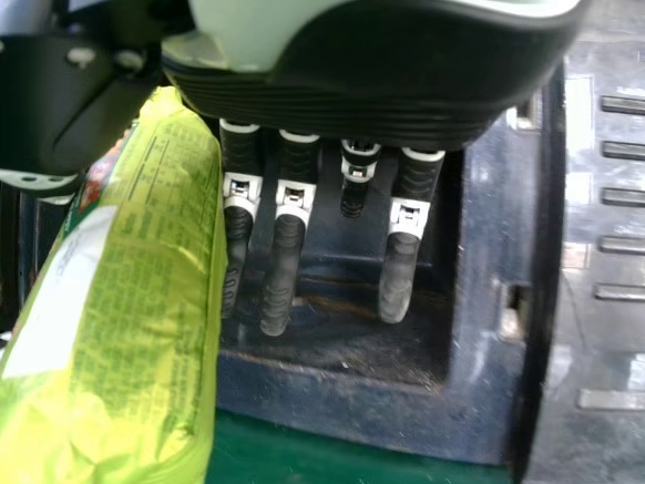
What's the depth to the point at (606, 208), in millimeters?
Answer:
130
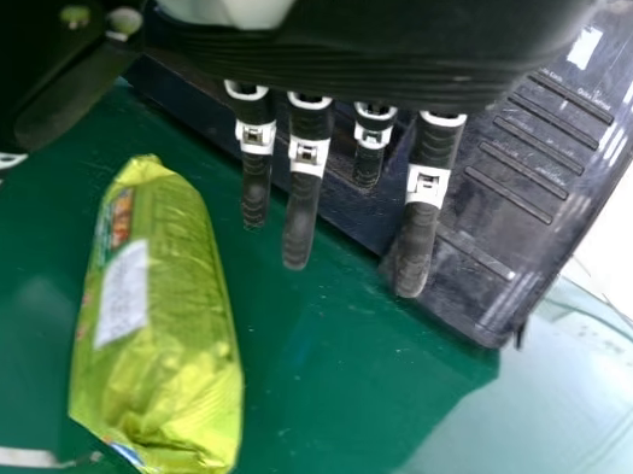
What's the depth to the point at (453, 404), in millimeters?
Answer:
233
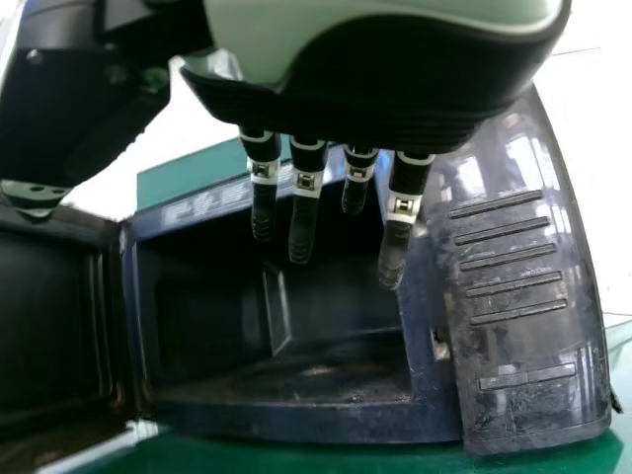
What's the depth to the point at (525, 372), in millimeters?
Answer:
205
